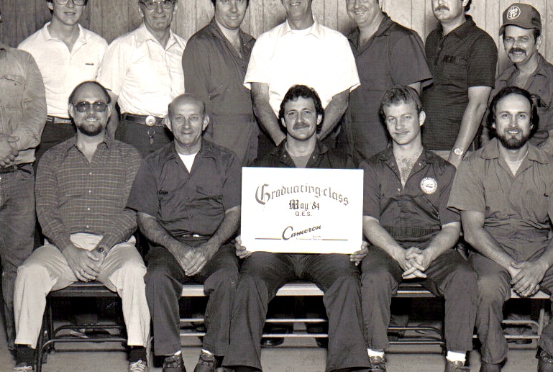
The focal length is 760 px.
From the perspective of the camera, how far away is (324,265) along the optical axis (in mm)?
3791

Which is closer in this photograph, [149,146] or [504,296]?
[504,296]

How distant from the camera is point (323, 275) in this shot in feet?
12.3

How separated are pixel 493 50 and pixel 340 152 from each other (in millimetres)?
1096

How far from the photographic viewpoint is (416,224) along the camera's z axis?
3.98m

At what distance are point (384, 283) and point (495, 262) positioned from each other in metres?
0.62

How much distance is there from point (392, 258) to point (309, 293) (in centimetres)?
46

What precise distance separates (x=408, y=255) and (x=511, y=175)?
72 cm

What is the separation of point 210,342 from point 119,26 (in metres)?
4.44

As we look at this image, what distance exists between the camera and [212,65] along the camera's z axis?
456 cm

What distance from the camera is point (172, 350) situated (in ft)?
12.0

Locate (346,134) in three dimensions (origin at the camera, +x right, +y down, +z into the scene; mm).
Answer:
(433, -317, 4709)

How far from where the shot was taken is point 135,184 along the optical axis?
406 cm

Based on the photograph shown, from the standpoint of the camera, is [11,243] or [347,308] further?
[11,243]

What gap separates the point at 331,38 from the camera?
4455 millimetres

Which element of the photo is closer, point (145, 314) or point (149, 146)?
point (145, 314)

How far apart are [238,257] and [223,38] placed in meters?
1.43

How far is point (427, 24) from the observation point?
7375 mm

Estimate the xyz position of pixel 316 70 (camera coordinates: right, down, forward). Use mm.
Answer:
(236, -673, 4445)

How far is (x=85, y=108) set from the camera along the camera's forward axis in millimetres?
4198

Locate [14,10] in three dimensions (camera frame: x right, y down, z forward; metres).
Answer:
(-2.46, -1.65, 7.22)
